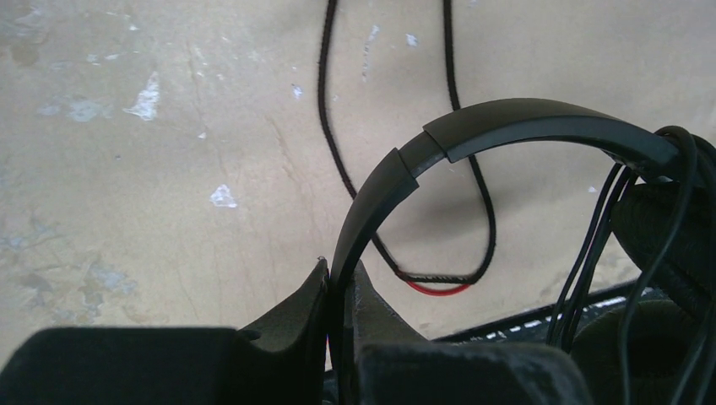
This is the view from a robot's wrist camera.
Please compute the straight-line distance between the black headphones at column 507, row 118 and the spot at column 643, row 35.
A: 39.7 cm
B: 85.2 cm
C: 18.5 cm
Answer: C
Estimate the distance from the camera to the spot at column 643, row 35.
A: 46.0 cm
B: 9.6 cm
C: 21.1 cm
D: 100.5 cm
Answer: C
Depth-wise, the spot at column 637, row 178 or the black headphones at column 507, row 118: which comes first?
A: the black headphones at column 507, row 118
B: the spot at column 637, row 178
Answer: A
Estimate the extra distance from the camera to the spot at column 491, row 35 compared with the spot at column 642, row 386.
A: 1.7 cm
B: 6.4 cm
C: 3.3 cm
D: 12.4 cm
Answer: B
